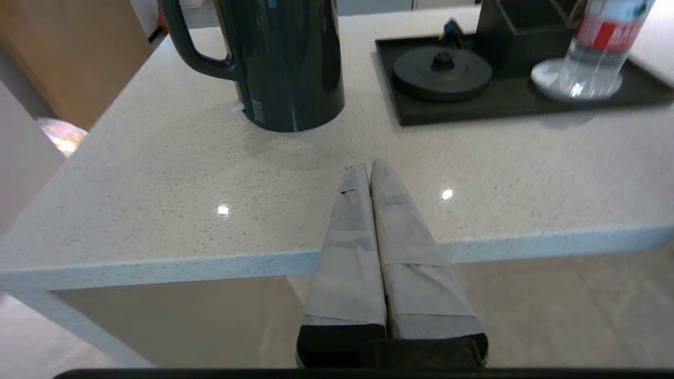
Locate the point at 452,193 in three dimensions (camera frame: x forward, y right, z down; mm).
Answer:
(353, 120, 2)

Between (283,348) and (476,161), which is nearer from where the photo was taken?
(476,161)

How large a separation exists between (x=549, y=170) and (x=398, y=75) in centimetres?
23.1

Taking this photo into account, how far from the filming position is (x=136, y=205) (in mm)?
367

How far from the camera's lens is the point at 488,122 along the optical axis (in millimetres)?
434

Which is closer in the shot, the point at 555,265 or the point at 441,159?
the point at 441,159

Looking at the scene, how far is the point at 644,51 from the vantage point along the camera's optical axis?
0.53 meters

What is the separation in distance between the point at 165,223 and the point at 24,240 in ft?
0.48

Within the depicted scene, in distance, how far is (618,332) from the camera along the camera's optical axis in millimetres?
1045

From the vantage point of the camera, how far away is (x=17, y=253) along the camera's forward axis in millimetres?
334

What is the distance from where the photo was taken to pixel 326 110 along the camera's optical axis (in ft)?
1.41

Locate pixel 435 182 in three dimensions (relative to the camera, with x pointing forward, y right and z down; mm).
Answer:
(365, 106, -10)

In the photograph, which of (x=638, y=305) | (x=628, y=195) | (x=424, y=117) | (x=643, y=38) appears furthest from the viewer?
(x=638, y=305)

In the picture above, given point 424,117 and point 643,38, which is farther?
point 643,38

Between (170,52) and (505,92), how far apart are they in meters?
0.59

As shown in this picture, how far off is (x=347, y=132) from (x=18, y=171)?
1.46 metres

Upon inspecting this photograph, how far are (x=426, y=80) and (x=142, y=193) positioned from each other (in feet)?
1.27

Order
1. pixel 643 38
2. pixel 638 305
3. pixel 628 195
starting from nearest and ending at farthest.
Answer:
pixel 628 195 < pixel 643 38 < pixel 638 305

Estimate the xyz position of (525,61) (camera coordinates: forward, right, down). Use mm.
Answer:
(487, 272, -188)

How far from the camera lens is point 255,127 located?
456mm

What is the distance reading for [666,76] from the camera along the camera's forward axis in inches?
18.92

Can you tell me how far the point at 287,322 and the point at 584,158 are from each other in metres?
1.04

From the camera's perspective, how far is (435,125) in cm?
43.6
